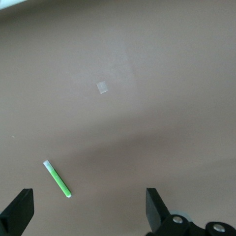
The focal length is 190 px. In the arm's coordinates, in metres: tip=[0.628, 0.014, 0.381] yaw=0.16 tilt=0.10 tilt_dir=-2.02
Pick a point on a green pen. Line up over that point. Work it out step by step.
Green pen: at (57, 178)
Where the gripper would land: (106, 118)
Error right in the picture ≈ -0.150 m
Error up in the picture ≈ -0.177 m
Picture right, in the arm's axes = (cos(yaw), sin(yaw)) = (cos(0.16), sin(0.16)) = (0.987, 0.159)
Picture up, in the arm's axes = (-sin(yaw), cos(yaw)) = (-0.159, 0.987)
Move = error right * picture right + error up * picture up = -0.150 * (0.987, 0.159) + (-0.177) * (-0.159, 0.987) = (-0.120, -0.199) m
New position = tip + move = (0.628, 0.014) + (-0.120, -0.199) = (0.508, -0.185) m
Length of the move = sqrt((-0.120)^2 + (-0.199)^2) = 0.232 m
Lined up before moving (within 0.02 m)? 0.232 >= 0.02, so no
